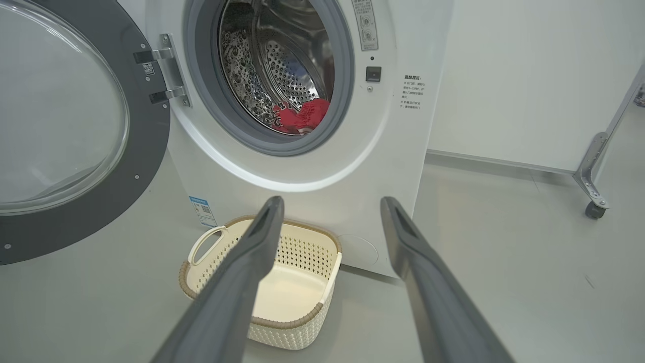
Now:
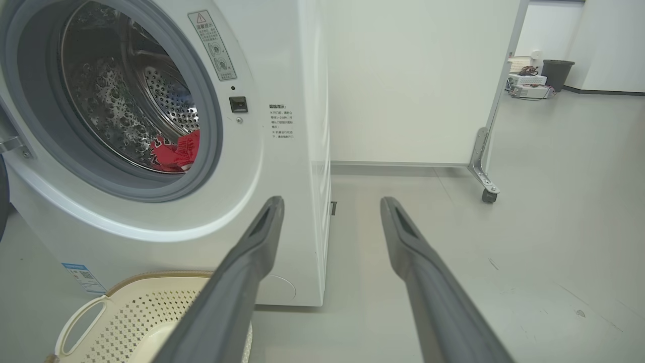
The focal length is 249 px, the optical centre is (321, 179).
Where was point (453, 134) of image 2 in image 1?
[563, 136]
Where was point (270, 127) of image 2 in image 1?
[400, 97]
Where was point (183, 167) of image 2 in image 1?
[300, 130]
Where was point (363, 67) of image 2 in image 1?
[471, 53]
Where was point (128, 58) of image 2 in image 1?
[256, 31]
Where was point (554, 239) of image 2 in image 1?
out of view
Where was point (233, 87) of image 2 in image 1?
[372, 58]
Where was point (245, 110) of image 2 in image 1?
[377, 79]
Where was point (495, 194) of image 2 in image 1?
[602, 210]
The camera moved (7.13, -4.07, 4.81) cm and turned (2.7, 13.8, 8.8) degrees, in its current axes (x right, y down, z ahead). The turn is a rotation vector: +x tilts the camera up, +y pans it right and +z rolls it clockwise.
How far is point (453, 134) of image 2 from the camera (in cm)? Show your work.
In image 1: (563, 136)
Lens distortion: too large to triangulate
Depth ~ 91.0 cm
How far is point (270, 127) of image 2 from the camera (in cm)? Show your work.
In image 1: (400, 97)
Lens distortion: small
Without the rotation = (400, 97) rotated by (-2.7, -13.8, -8.8) degrees = (325, 107)
Shift in x = 325 - 270 = 55 px
Pixels from centre = 325 - 321 = 4 px
Depth = (focal length * move right - pixels from centre * move ahead) / shift = (249 * 7.13 - 4 * 4.81) / 55 = (1775.37 - 19.24) / 55 = 1756.13 / 55 = 31.9 cm
